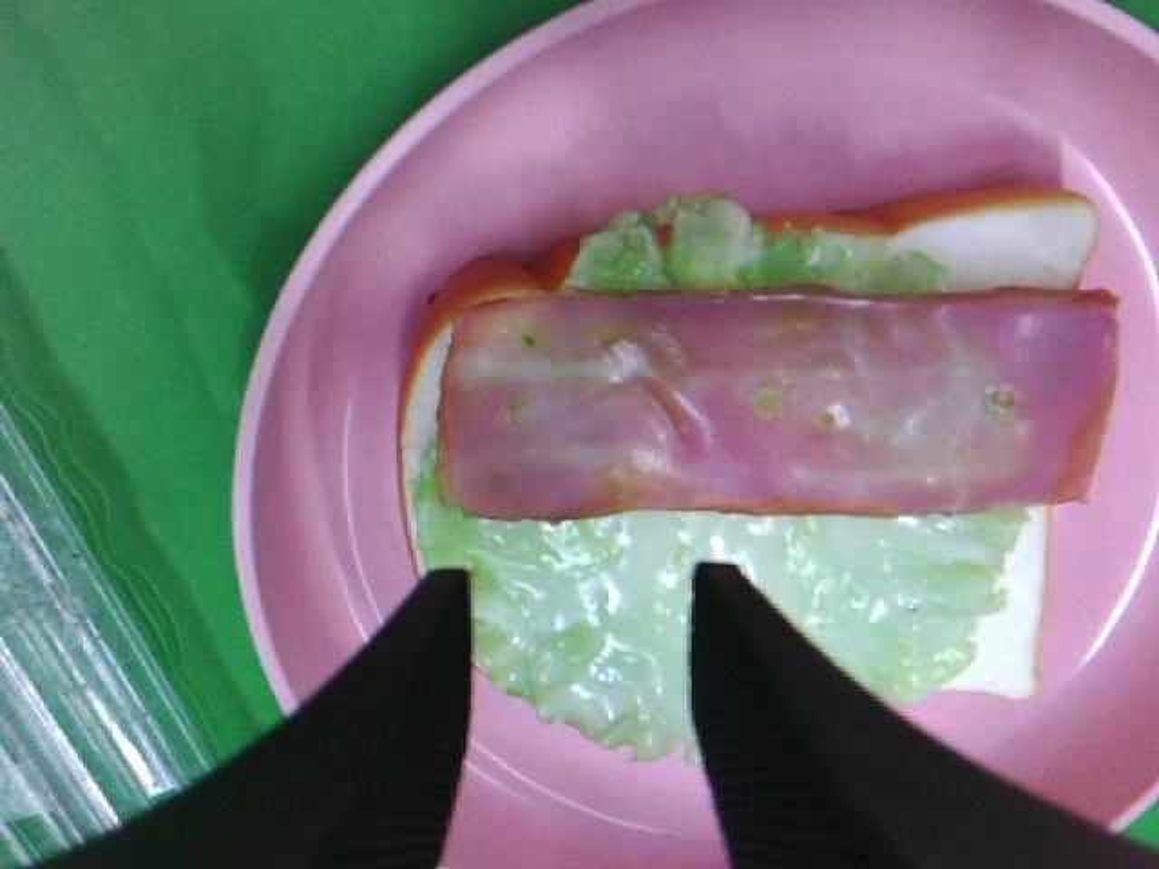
**Give me the depth of the reddish-pink bacon strip at (803, 399).**
The reddish-pink bacon strip at (803, 399) appears at a camera distance of 6in.

**how long the reddish-pink bacon strip at (803, 399) is?**
The longest measurement of the reddish-pink bacon strip at (803, 399) is around 5in.

**check: width of the reddish-pink bacon strip at (803, 399) < 3in? Return a boolean.**
true

